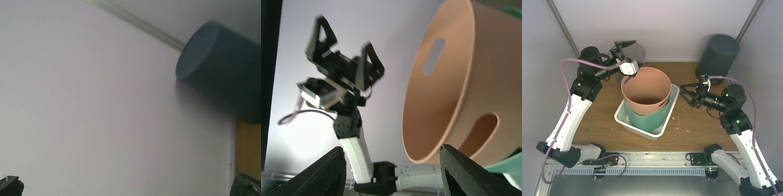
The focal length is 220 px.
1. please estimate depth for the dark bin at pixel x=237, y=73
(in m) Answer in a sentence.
The photo places the dark bin at pixel x=237, y=73 at a depth of 0.583m.
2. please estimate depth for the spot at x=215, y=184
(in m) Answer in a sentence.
The photo places the spot at x=215, y=184 at a depth of 0.667m.
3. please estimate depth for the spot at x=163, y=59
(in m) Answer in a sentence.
The photo places the spot at x=163, y=59 at a depth of 0.804m.
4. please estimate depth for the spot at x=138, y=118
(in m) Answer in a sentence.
The photo places the spot at x=138, y=118 at a depth of 0.649m.
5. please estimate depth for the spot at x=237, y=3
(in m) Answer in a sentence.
The photo places the spot at x=237, y=3 at a depth of 0.692m.
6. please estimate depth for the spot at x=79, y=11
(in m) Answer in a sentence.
The photo places the spot at x=79, y=11 at a depth of 0.732m.
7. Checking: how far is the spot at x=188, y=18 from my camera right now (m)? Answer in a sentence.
The camera is separated from the spot at x=188, y=18 by 0.771m.
